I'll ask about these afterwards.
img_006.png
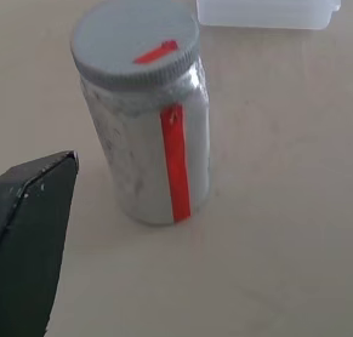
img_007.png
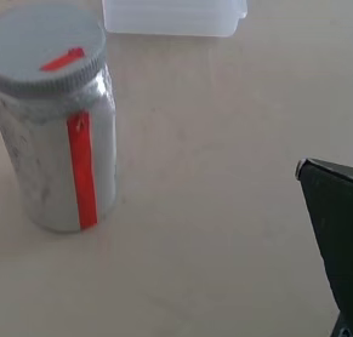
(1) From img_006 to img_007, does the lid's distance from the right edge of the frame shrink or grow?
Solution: Grow.
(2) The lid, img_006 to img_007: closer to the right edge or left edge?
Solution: Left edge.
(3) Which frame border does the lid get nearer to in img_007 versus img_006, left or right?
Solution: Left.
